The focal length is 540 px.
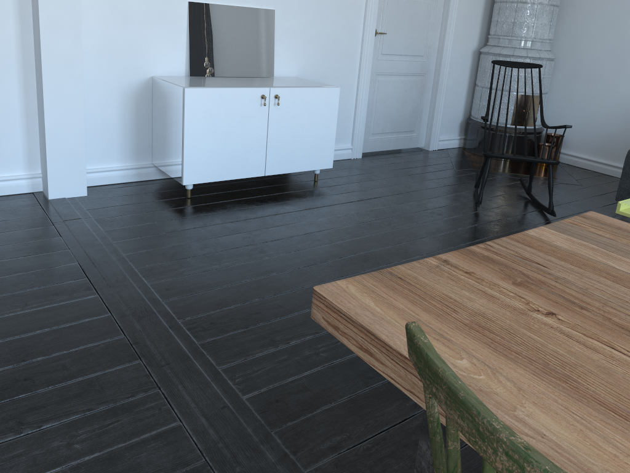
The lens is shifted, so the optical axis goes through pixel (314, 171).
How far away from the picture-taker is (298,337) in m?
2.10

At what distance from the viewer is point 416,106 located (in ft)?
17.7

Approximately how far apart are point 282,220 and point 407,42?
2560mm

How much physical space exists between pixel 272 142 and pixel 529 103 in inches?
113

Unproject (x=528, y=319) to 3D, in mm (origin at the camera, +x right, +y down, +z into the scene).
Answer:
(376, 259, 952)

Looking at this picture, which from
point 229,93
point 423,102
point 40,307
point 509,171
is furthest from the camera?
point 423,102

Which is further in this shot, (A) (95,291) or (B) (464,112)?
(B) (464,112)

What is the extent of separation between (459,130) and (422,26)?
1.26m

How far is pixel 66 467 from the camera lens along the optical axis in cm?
143

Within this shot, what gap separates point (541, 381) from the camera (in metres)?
0.78

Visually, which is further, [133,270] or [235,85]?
[235,85]

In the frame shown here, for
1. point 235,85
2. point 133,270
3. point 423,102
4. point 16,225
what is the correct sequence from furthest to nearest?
point 235,85 → point 423,102 → point 16,225 → point 133,270

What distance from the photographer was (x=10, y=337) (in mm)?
1954

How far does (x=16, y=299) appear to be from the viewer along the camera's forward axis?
7.23 ft

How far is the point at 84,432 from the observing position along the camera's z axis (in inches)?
61.2

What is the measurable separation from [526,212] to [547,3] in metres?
2.32

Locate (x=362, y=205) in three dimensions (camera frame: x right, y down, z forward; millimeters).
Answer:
(326, 229, 3708)

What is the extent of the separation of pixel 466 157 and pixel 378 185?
5.30 ft

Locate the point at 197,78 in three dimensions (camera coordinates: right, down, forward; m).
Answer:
(-1.65, -1.31, 7.61)

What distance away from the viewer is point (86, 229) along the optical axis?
9.58ft

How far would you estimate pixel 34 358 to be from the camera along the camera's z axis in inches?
72.9

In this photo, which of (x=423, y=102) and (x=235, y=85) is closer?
(x=423, y=102)

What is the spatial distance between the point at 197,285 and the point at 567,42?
15.1 feet
